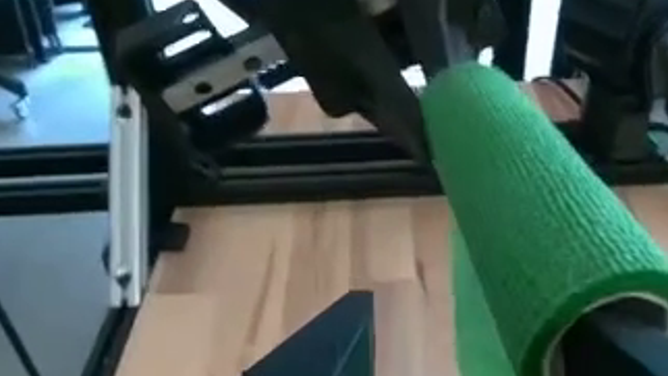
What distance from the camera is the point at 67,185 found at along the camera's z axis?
0.56 m

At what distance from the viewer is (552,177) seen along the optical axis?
107mm

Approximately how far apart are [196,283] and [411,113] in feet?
1.07

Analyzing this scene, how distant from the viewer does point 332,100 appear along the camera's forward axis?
0.22 m

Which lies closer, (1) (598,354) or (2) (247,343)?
(1) (598,354)

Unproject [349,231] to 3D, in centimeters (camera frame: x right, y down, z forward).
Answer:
(1.3, 3.3, 50.4)

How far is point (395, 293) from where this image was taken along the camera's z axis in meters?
0.45

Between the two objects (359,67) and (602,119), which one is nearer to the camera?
(359,67)

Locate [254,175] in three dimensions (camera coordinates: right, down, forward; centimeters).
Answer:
(-6.2, -0.9, 54.9)

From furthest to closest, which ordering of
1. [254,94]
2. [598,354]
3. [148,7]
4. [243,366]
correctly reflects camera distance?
[148,7] → [243,366] → [254,94] → [598,354]

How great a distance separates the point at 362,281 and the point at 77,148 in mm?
289

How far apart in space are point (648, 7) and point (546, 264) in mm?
406

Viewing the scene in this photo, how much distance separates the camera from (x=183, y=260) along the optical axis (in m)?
0.49

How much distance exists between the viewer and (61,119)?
2.22 metres

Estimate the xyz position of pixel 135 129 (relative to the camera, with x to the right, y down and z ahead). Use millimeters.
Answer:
(-137, -40, 488)

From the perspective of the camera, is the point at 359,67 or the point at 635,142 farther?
the point at 635,142

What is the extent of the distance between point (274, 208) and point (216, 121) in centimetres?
26.8

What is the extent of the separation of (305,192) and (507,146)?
42.1cm

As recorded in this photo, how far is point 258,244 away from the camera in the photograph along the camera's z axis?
500mm

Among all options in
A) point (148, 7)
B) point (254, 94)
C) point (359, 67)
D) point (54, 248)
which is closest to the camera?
point (359, 67)

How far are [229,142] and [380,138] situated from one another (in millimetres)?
308

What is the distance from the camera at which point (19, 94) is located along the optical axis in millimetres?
2332

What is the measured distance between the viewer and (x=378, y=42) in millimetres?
192
